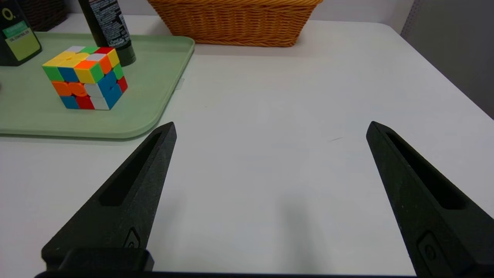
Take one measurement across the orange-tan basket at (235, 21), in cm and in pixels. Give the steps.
Physical size ≈ 23.8 cm
Edge pixels: (164, 23), (305, 23)
Apparent size = 305 − 164 = 141 px
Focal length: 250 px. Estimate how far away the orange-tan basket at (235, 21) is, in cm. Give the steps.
Depth = focal length × physical size / apparent size = 250 × 23.8 / 141 = 42.2 cm
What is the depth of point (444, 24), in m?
0.628
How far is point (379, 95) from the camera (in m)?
0.331
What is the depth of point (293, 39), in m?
0.436
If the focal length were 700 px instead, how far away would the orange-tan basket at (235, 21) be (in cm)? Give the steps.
Depth = focal length × physical size / apparent size = 700 × 23.8 / 141 = 118.2 cm
